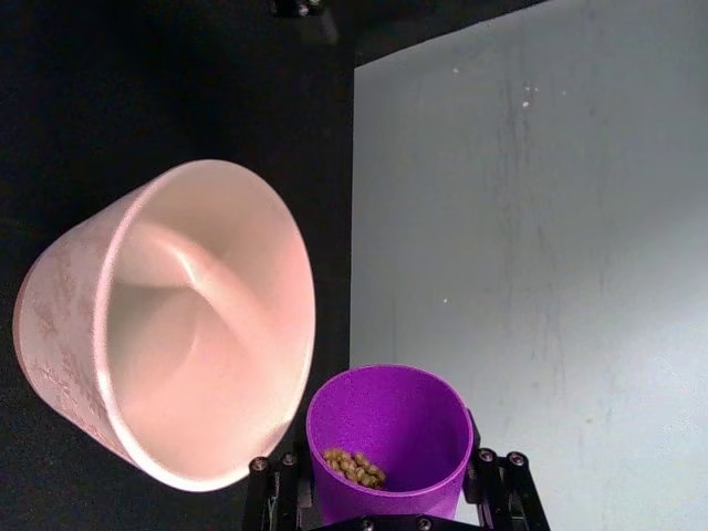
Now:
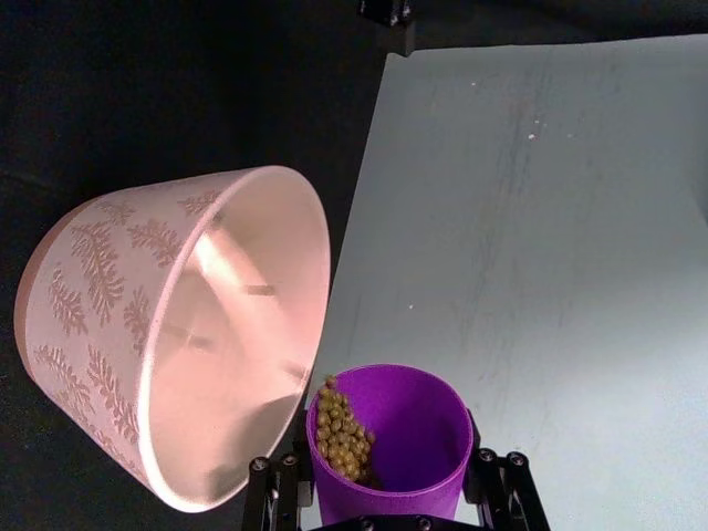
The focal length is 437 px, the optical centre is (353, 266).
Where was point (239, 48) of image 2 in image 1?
[188, 79]
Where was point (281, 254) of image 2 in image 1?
[254, 250]
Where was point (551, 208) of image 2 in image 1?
[563, 168]
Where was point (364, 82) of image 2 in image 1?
[333, 90]
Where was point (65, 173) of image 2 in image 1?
[37, 212]
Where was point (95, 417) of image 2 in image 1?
[79, 408]
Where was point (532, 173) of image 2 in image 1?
[535, 139]
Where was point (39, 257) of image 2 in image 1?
[24, 287]
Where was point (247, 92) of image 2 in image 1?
[206, 118]
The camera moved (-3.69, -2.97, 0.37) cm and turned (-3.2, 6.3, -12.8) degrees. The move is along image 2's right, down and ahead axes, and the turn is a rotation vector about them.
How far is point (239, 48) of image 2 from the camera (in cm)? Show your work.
In image 1: (188, 79)
Lens distortion: small
Without the rotation = (188, 79) rotated by (3.2, -6.3, 12.8) degrees = (178, 0)
Parallax in x = 178 − 239 = -61 px
Pixels from centre = 178 − 353 = -175 px
Depth = (focal length × move right − pixels from centre × move ahead) ÷ parallax = (437 × (-3.69) − (-175) × 0.37) ÷ (-61) = (-1612.53 − (-64.75)) ÷ (-61) = -1547.78 ÷ (-61) = 25.4 cm
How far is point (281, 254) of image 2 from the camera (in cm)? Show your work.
In image 1: (254, 250)
Lens distortion: small
Without the rotation = (254, 250) rotated by (3.2, -6.3, 12.8) degrees = (211, 197)
Parallax in x = 211 − 281 = -70 px
Pixels from centre = 211 − 353 = -142 px
Depth = (focal length × move right − pixels from centre × move ahead) ÷ parallax = (437 × (-3.69) − (-142) × 0.37) ÷ (-70) = (-1612.53 − (-52.54)) ÷ (-70) = -1559.99 ÷ (-70) = 22.3 cm
